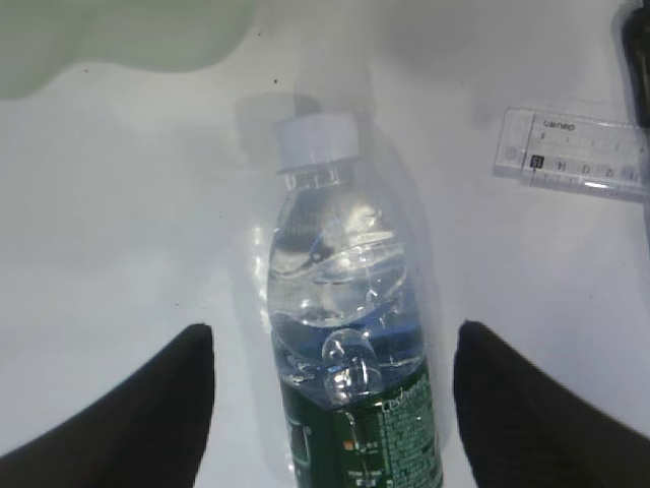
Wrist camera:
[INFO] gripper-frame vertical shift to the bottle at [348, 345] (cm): 3 down
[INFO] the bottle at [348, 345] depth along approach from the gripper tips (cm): 5
